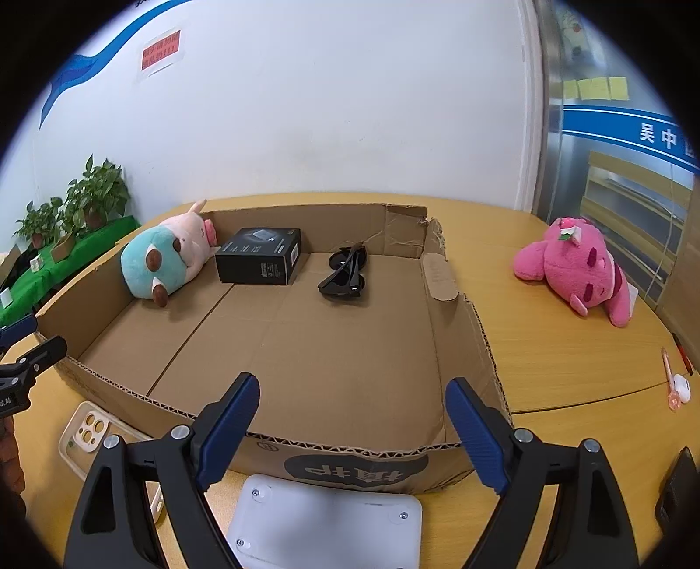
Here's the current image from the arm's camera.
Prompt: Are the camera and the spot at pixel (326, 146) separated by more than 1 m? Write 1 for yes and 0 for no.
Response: 0

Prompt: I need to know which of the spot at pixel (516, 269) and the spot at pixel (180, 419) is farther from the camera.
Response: It's the spot at pixel (516, 269).

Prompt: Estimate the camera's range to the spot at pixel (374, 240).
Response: The spot at pixel (374, 240) sits about 0.396 m away.

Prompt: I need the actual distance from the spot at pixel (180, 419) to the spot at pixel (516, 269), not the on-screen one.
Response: Close to 0.445 m.

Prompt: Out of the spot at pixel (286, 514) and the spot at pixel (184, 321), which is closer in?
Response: Closer: the spot at pixel (286, 514)

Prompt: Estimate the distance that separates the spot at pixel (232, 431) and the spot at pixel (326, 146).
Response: 0.860 m or so.

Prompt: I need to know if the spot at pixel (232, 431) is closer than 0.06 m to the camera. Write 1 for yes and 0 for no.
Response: 0

